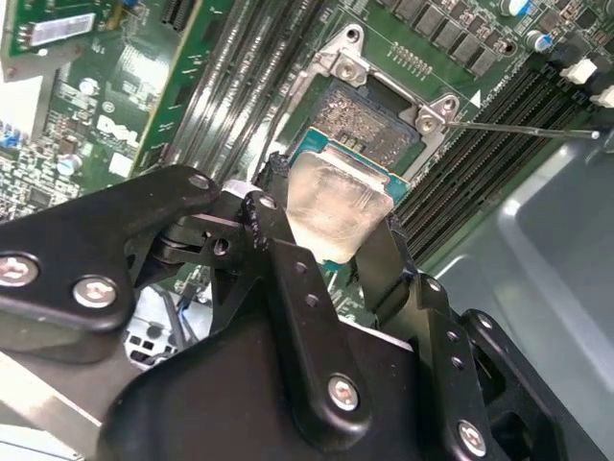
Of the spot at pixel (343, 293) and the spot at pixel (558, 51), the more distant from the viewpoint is the spot at pixel (343, 293).
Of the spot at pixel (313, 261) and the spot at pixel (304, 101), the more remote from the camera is the spot at pixel (304, 101).
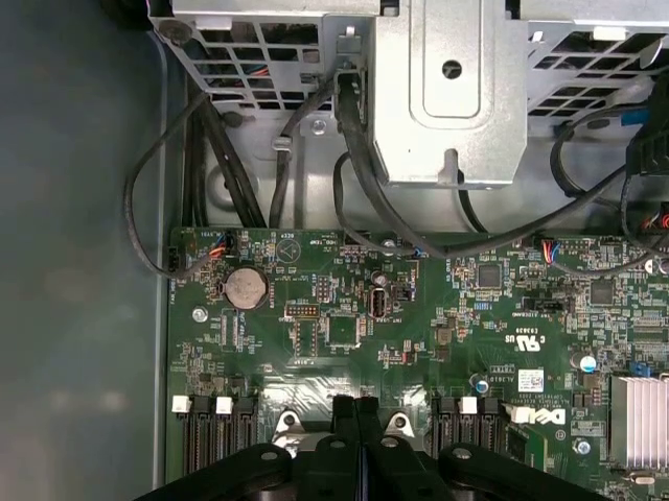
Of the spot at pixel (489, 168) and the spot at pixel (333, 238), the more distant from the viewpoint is the spot at pixel (333, 238).
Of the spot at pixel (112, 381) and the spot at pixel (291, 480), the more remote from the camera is the spot at pixel (112, 381).
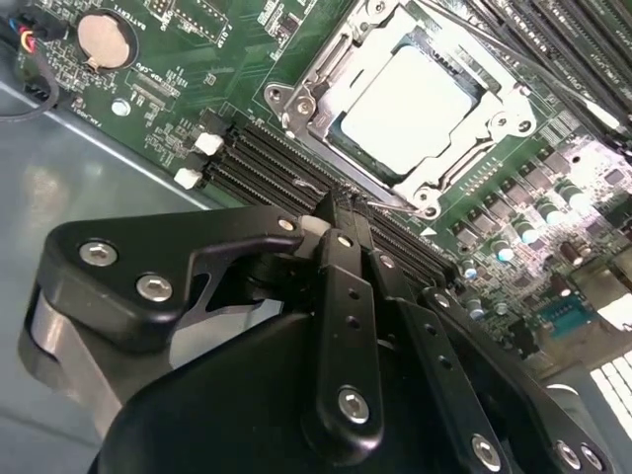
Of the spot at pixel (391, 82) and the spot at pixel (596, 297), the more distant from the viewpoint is the spot at pixel (596, 297).
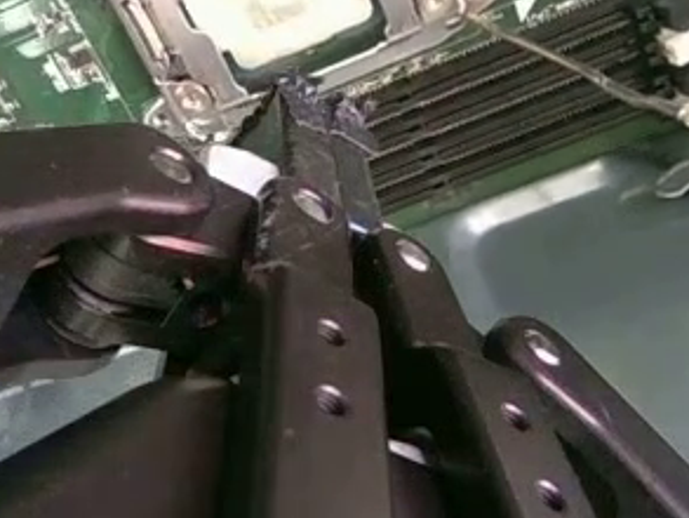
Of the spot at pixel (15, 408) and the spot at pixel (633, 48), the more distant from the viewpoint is the spot at pixel (15, 408).
